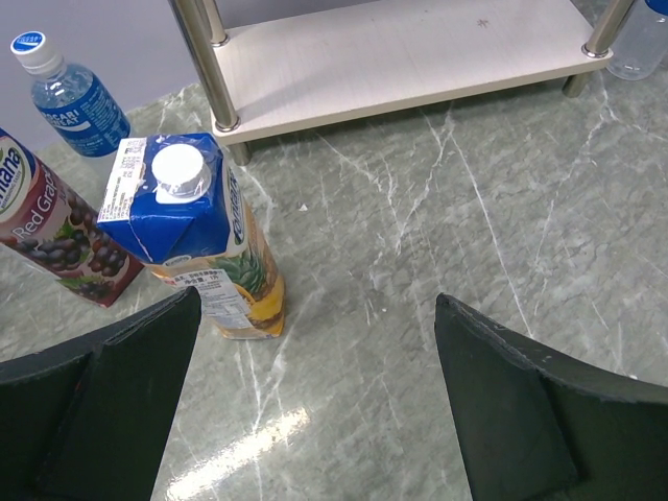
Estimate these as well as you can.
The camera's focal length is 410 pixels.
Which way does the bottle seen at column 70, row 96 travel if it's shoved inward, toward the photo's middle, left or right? right
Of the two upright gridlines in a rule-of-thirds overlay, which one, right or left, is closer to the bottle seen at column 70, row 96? left
